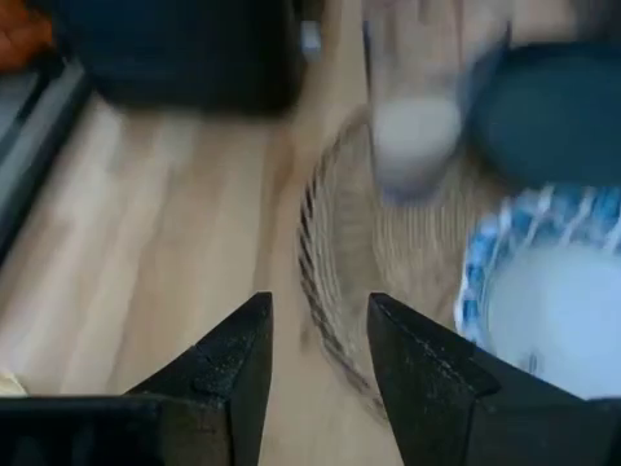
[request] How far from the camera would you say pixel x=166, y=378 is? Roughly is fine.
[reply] 6 cm
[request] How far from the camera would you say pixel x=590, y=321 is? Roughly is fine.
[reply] 30 cm
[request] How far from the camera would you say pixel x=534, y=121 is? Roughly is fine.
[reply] 39 cm
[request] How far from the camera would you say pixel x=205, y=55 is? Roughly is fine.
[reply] 36 cm
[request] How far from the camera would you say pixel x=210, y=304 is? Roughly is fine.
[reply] 33 cm
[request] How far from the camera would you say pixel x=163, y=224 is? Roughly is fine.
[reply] 37 cm
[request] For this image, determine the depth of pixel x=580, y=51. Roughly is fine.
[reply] 41 cm
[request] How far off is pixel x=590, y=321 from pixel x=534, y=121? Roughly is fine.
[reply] 18 cm
